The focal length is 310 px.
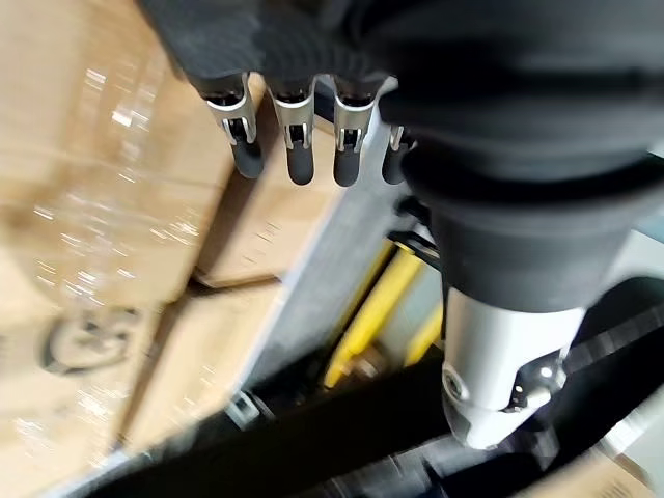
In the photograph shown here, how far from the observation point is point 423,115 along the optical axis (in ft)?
0.20

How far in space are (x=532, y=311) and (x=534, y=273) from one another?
16mm

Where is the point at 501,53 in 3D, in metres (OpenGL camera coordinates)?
(0.025, 0.031, -0.049)

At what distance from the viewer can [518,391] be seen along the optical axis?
4.25 inches

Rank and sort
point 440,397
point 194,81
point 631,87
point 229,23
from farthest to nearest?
point 440,397 > point 194,81 > point 229,23 > point 631,87

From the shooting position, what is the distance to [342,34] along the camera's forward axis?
6.3 centimetres

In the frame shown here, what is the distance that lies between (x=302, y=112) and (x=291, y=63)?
0.222 feet

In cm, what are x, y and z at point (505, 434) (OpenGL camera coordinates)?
(6.5, -7.0, -12.4)

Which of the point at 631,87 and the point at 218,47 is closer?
the point at 631,87

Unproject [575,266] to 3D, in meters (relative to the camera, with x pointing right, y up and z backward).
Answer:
(0.055, -0.002, -0.075)

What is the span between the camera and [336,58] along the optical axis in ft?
0.23

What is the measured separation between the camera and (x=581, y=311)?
0.09 metres

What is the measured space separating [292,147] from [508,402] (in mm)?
145

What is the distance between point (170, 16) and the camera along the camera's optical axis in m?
0.07

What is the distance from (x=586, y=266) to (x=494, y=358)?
41mm

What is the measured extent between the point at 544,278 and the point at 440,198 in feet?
0.11

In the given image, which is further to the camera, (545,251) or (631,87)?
(545,251)

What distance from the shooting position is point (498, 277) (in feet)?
0.27

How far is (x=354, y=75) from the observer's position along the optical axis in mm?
76

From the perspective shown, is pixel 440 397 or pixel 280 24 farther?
pixel 440 397

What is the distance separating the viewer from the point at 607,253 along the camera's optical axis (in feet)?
0.24

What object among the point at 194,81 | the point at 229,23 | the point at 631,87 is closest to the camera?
the point at 631,87
